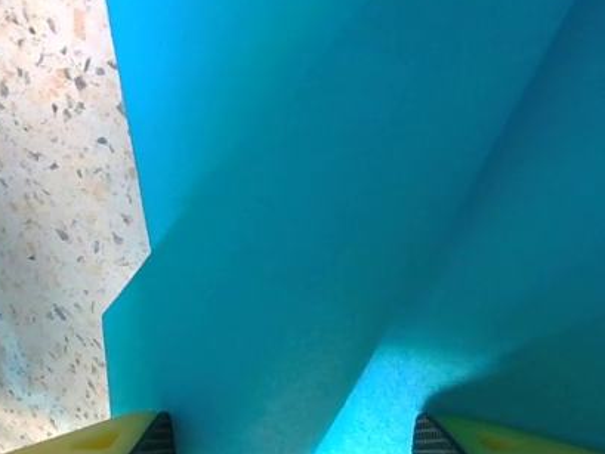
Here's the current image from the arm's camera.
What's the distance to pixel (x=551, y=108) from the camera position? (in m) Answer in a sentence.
The camera is separated from pixel (x=551, y=108) by 0.064 meters.
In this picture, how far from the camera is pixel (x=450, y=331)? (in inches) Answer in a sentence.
The distance from the camera to pixel (x=450, y=331) is 3.2 inches.
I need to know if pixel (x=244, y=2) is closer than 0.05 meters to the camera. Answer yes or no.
no
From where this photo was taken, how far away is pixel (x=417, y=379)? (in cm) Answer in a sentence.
Pixel (x=417, y=379) sits 8.8 centimeters from the camera.
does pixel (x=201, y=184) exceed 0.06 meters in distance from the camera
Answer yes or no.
yes
